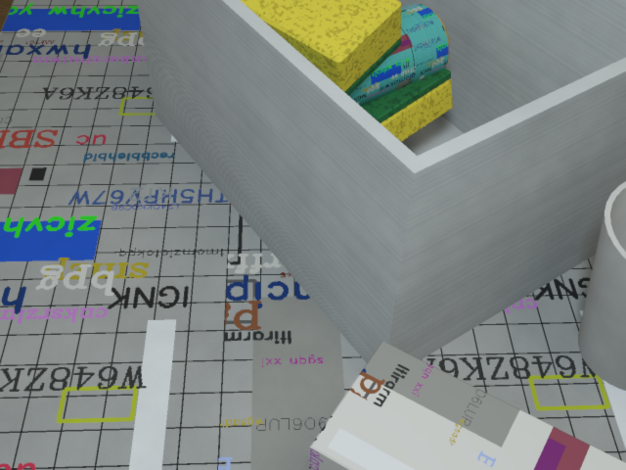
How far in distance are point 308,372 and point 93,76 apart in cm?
34.6

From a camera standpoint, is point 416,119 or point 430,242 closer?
point 430,242

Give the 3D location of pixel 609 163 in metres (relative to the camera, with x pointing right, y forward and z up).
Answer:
(0.173, 0.461, 0.042)

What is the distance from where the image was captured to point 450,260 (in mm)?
421

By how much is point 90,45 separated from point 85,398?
364 millimetres

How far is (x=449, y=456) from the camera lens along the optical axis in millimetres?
365

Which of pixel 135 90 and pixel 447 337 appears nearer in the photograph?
pixel 447 337

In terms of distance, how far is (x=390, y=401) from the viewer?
1.260 ft

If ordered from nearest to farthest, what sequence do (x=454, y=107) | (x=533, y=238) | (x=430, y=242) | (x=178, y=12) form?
(x=430, y=242) → (x=533, y=238) → (x=178, y=12) → (x=454, y=107)

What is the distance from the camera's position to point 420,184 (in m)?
0.35

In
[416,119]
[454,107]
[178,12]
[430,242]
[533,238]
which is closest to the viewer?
[430,242]

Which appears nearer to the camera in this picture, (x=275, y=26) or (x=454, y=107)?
(x=275, y=26)

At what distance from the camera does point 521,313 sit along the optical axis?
50.8 centimetres

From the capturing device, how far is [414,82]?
544mm

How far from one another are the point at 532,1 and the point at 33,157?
0.38 meters

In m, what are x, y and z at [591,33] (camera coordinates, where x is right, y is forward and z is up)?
(0.168, 0.478, 0.122)

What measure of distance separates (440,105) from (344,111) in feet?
0.64

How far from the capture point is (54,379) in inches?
18.50

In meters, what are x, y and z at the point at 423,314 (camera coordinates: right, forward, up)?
(0.062, 0.444, -0.045)

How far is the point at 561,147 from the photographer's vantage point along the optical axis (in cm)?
41.3

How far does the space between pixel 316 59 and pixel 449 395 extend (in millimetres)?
219

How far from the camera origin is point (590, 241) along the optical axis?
1.715ft

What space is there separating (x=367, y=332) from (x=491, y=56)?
22.9 cm
